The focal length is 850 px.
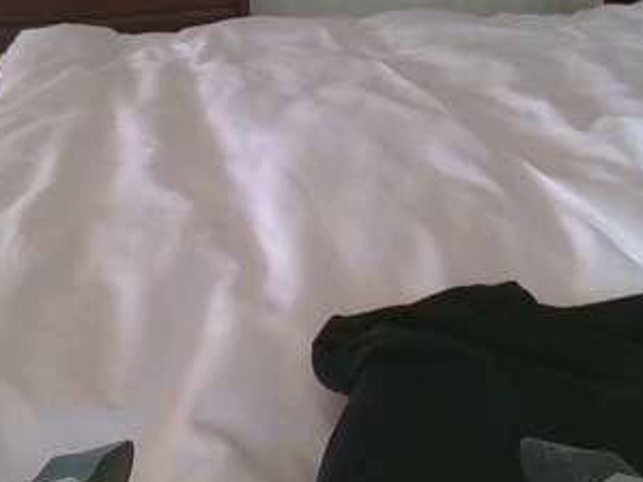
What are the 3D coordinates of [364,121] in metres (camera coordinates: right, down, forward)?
(0.037, -0.104, 0.752)

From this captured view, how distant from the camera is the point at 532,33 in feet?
4.173

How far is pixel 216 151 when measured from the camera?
707 mm

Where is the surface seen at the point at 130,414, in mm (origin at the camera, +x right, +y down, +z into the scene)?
(-82, 74, 360)

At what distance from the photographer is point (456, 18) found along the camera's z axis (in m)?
1.382

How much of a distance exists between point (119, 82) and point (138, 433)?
714 millimetres

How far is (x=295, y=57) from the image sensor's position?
106.6 centimetres

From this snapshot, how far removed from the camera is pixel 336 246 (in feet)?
1.684

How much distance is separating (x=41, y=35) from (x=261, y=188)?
770mm

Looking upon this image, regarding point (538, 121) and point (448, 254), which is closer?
point (448, 254)

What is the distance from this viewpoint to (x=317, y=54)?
1080 millimetres

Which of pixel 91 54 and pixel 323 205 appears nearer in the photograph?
pixel 323 205

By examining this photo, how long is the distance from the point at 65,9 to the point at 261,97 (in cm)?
205.7

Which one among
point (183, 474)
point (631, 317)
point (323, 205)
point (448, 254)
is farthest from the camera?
point (323, 205)

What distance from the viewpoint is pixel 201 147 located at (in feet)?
2.370

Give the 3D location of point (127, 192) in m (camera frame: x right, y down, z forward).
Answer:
(-0.141, -0.035, 0.615)

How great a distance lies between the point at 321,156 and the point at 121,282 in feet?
0.805

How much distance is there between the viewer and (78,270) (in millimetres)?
481

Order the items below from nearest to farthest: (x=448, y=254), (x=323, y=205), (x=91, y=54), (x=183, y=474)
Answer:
1. (x=183, y=474)
2. (x=448, y=254)
3. (x=323, y=205)
4. (x=91, y=54)

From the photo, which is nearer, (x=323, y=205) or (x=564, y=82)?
(x=323, y=205)

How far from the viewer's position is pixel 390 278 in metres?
0.480

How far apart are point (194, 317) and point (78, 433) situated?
0.107 m

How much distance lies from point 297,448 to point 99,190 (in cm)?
33.8
